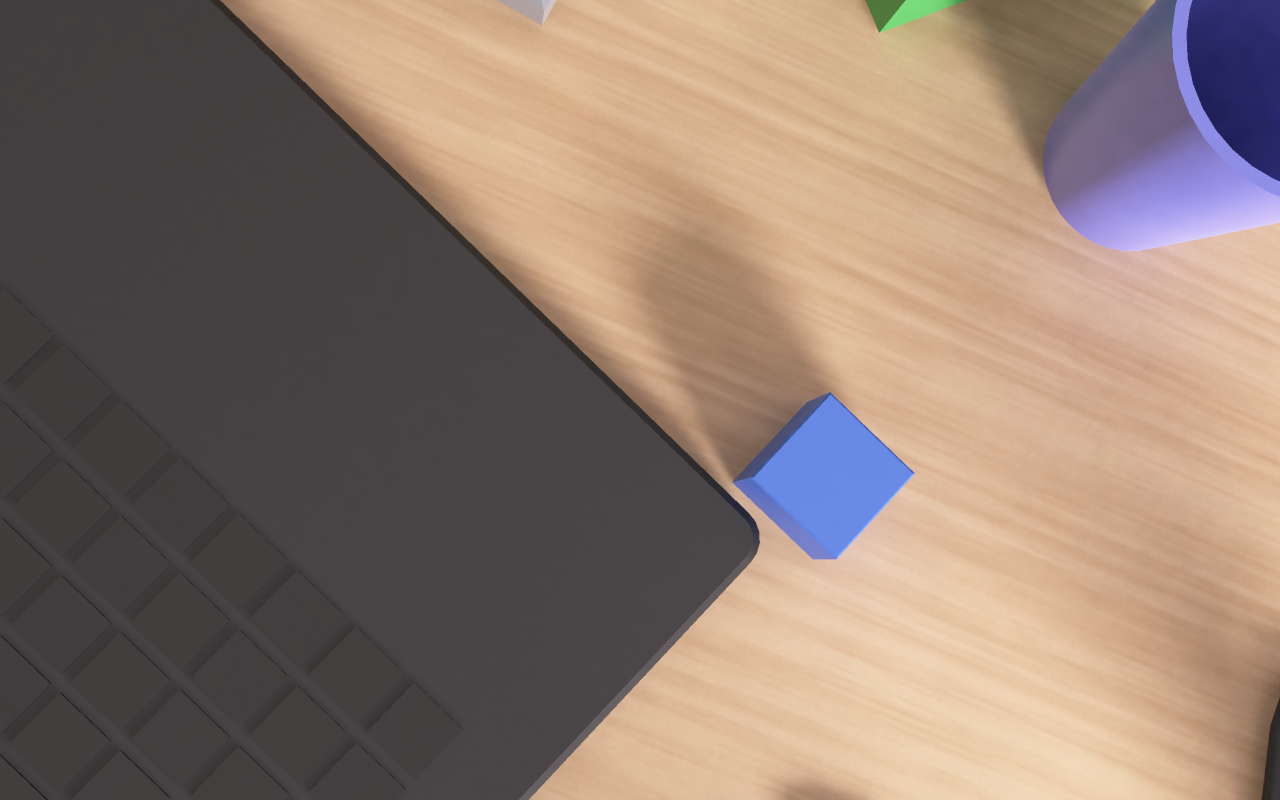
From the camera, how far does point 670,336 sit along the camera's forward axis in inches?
16.82

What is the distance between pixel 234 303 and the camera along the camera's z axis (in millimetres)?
402

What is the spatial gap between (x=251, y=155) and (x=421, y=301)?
0.176 feet

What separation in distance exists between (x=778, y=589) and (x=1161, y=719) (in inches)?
4.10

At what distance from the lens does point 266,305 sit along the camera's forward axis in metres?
0.40

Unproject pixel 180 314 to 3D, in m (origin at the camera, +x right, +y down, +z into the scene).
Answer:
(-0.109, -0.020, 0.401)

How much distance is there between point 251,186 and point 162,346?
0.04 m

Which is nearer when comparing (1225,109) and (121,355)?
(121,355)

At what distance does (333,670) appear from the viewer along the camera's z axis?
39.6 cm

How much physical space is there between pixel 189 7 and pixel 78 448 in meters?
0.11

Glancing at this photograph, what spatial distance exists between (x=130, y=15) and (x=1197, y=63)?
26.2cm

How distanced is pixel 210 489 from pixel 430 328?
6.4 cm

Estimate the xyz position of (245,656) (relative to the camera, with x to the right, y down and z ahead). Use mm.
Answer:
(-92, 60, 394)

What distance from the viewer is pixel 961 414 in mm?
434

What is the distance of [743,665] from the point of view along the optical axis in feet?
1.38

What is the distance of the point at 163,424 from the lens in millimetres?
398

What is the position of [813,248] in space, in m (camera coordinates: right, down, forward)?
(0.044, -0.039, 0.433)

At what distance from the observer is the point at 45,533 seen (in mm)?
392

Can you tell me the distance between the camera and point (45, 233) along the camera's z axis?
399 mm
